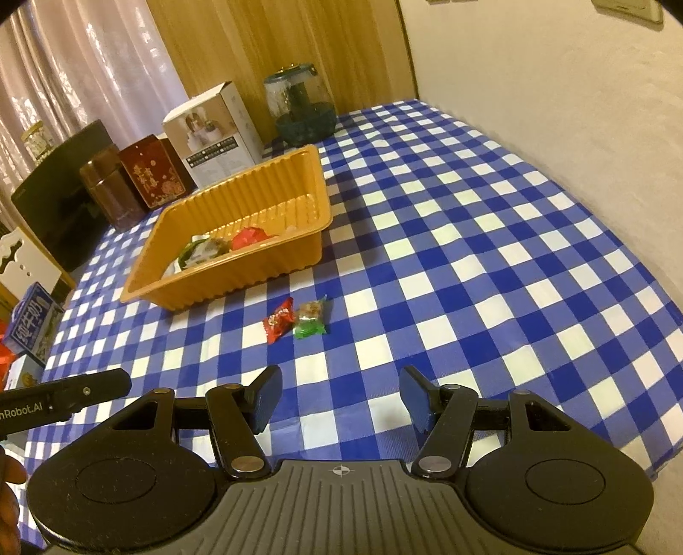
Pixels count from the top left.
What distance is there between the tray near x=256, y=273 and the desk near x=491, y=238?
Straight line: 25.6 centimeters.
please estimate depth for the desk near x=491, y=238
Somewhere near 30.8 centimeters.
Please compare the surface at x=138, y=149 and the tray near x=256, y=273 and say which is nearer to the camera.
Going with the tray near x=256, y=273.
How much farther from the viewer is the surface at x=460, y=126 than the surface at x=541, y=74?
23.4 centimeters.
